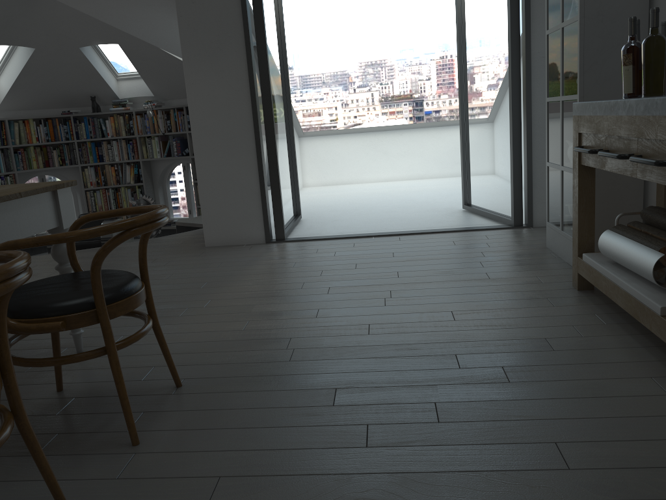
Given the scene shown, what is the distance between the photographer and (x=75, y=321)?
1787mm

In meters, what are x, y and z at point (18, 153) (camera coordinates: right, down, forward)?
(-4.66, -1.18, 8.55)

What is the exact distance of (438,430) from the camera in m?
1.80

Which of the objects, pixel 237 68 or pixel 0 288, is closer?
pixel 0 288

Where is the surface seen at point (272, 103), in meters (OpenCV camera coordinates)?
(-0.49, -1.04, 4.65)

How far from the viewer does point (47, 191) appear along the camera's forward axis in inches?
94.2

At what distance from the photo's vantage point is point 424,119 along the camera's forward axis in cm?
2065

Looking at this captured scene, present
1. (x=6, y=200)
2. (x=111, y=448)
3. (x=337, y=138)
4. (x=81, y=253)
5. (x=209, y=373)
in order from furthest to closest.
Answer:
(x=337, y=138) > (x=81, y=253) > (x=209, y=373) > (x=6, y=200) > (x=111, y=448)

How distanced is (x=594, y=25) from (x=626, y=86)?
720mm

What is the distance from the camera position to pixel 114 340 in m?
1.83

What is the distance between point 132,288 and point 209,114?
117 inches

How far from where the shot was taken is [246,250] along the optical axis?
4.63 meters

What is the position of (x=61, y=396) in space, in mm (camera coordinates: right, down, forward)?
(-1062, 639, 2256)

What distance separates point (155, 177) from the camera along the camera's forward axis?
31.4 feet

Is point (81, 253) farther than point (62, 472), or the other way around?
point (81, 253)

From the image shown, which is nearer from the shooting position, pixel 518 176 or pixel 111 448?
pixel 111 448

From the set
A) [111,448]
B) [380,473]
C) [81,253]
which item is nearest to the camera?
[380,473]

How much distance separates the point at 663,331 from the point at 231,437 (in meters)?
1.57

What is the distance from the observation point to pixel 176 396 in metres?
2.18

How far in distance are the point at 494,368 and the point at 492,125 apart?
20.7 meters

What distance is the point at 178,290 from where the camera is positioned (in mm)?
3617

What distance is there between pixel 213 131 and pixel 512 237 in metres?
2.51

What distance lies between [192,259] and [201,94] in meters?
1.34
